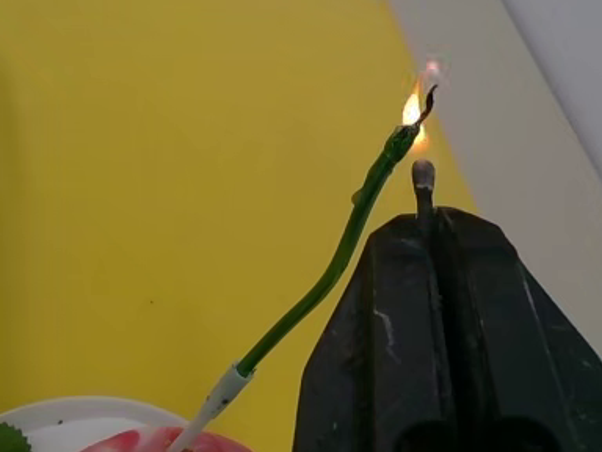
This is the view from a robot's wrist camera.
Q: Of the match at 424,187 and the spot at 49,416, which lies nearer to the camera?
A: match at 424,187
Q: Distance of the spot at 557,113 from the lens, in inches? Leave out the unit.
A: 27.5
Q: Distance between the match at 424,187 and the spot at 557,113 please
Give it in inches. Leave out the unit.
A: 26.2
Q: How far is the spot at 104,385 from where the picture was taken, in inches? Leave out the unit.
A: 9.1
